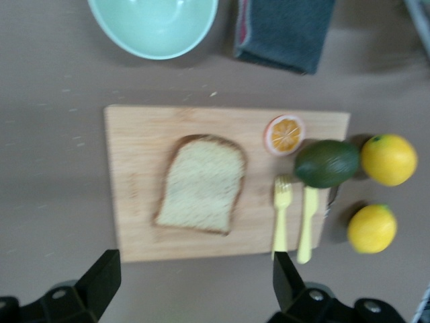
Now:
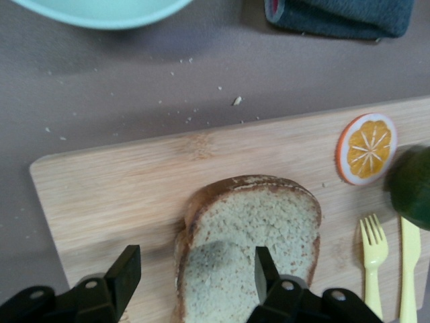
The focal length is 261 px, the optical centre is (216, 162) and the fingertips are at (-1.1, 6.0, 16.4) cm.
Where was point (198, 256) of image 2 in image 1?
[175, 169]
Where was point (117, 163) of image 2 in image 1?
[145, 114]
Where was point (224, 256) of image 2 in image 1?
[188, 173]
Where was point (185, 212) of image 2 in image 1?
[173, 146]
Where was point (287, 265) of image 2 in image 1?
[223, 188]
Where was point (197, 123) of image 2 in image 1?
[189, 102]
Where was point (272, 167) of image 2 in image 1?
[226, 133]
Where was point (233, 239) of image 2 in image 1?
[194, 165]
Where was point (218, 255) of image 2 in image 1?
[185, 171]
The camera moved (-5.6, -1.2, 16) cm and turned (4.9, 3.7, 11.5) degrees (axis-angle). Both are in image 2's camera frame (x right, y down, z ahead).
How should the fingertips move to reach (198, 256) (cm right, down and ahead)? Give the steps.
Same point in image 1: (175, 169)
Lens distortion: small
Corrected for the turn = (175, 169) rotated by (-4.9, -3.7, -11.5) degrees = (162, 201)
Parallax in y = 201 - 256 = -55 px
Pixels from centre = 201 - 162 = 39 px
Depth = (focal length * move down - pixels from centre * move ahead) / parallax = (261 * (-1.2) - 39 * 16) / (-55) = (-313.2 - 624) / (-55) = -937.2 / (-55) = 17.0 cm
Right of the camera = (x - centre x) * depth / focal length = (198 - 216) * 17.0 / 261 = -1.2 cm
Down from the camera = (y - centre y) * depth / focal length = (256 - 162) * 17.0 / 261 = 6.1 cm
From the fingertips = (right, down, depth) - fingertips = (-1.2, 6.1, 17.0) - (-1.1, 6.0, 16.4) = (-0.1, 0.1, 0.6) cm
Between the fingers? maybe
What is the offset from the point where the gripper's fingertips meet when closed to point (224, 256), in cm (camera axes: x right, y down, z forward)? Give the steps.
Same point in image 1: (188, 173)
Lens distortion: small
Corrected for the turn = (188, 173) rotated by (-4.9, -3.7, -11.5) degrees = (176, 203)
Parallax in y = 203 - 256 = -53 px
Pixels from centre = 203 - 162 = 41 px
Depth = (focal length * move down - pixels from centre * move ahead) / parallax = (261 * (-1.2) - 41 * 16) / (-53) = (-313.2 - 656) / (-53) = -969.2 / (-53) = 18.3 cm
Right of the camera = (x - centre x) * depth / focal length = (224 - 216) * 18.3 / 261 = 0.6 cm
Down from the camera = (y - centre y) * depth / focal length = (256 - 162) * 18.3 / 261 = 6.6 cm
From the fingertips = (right, down, depth) - fingertips = (0.6, 6.6, 18.3) - (-1.1, 6.0, 16.4) = (1.7, 0.6, 1.9) cm
Between the fingers? no
